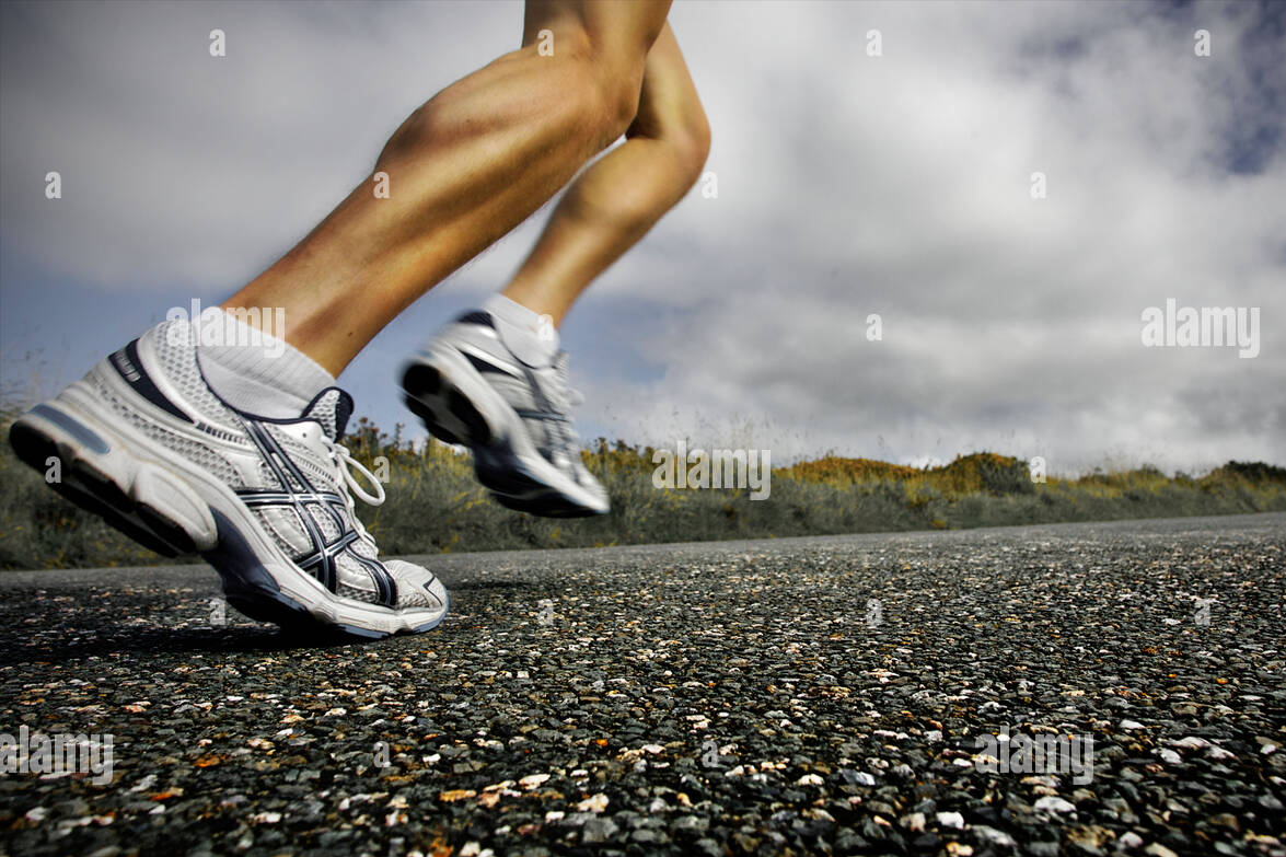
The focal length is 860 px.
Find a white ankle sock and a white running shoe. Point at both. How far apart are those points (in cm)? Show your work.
White ankle sock: at (259, 370), depth ≈ 61.6 cm
White running shoe: at (504, 417), depth ≈ 72.4 cm
Gap across the image ≈ 15.1 cm
Depth gap = 72.4 − 61.6 = 10.8 cm
Straight-line distance = √(gap across the image² + depth gap²) = √(15.1² + 10.8²) = 18.6 cm
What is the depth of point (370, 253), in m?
0.61
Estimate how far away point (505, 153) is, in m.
0.63
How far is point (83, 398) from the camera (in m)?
0.59
